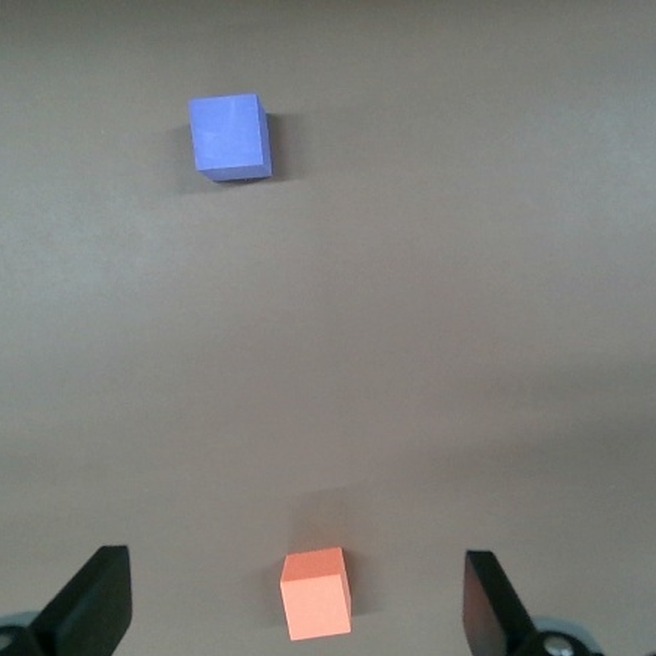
Operator: Tell me the width of the orange block at x=316, y=593 in the real world.
A: 0.037 m
B: 0.020 m
C: 0.011 m
D: 0.066 m
Robot: D
Operator: Estimate how far from the lens the orange block at x=316, y=593 is.
A: 0.555 m
B: 1.219 m
C: 5.870 m
D: 2.675 m
Robot: A
Operator: Need depth of the purple block at x=228, y=137 from the camera.
A: 1.040 m
B: 2.196 m
C: 0.492 m
Robot: C
